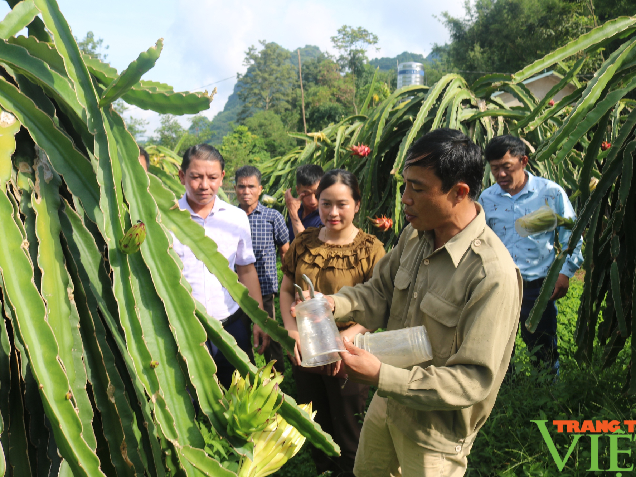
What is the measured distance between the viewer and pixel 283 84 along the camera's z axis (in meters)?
69.7

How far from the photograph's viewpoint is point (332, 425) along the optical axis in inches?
113

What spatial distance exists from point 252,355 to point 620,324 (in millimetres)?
2432

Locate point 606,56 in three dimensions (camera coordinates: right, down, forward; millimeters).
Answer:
(11785, -7452, 21024)

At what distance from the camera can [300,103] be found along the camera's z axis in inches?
2011

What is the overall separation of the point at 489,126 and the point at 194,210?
10.4 feet

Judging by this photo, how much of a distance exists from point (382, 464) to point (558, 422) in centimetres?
122

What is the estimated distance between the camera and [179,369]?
1166mm

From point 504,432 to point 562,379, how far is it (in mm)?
607

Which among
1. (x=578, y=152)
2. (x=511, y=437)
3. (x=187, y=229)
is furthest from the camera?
(x=578, y=152)

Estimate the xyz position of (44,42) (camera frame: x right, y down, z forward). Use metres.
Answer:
(-0.67, -0.48, 1.25)

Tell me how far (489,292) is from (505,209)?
2211 mm

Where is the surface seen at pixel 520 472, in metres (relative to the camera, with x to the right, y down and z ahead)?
(1.03, 1.19, 2.60)

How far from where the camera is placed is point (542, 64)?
2.49 metres

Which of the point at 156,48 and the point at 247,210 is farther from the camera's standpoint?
the point at 247,210

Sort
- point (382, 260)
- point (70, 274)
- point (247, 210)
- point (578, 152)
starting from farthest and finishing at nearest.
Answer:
point (578, 152), point (247, 210), point (382, 260), point (70, 274)

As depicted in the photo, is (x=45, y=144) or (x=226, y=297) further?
(x=226, y=297)

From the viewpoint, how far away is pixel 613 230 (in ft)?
7.76

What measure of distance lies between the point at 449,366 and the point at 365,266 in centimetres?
109

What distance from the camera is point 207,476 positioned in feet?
3.55

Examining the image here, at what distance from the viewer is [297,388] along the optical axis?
297 centimetres

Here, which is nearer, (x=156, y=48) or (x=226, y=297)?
(x=156, y=48)

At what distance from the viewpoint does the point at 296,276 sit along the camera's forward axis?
285cm
